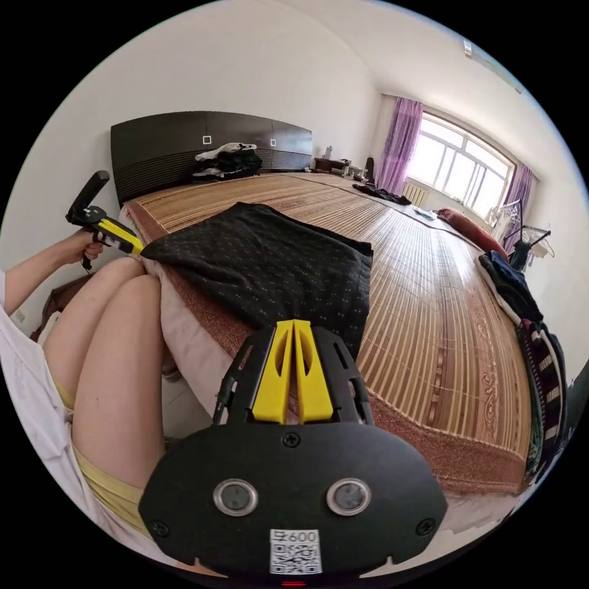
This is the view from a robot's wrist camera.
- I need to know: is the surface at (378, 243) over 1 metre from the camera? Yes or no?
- No
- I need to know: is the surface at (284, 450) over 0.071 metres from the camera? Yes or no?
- No
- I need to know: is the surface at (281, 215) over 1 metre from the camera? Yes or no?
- No
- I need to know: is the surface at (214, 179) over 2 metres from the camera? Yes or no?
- No
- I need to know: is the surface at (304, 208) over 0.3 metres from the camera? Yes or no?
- Yes
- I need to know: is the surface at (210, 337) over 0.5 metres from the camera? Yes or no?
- No
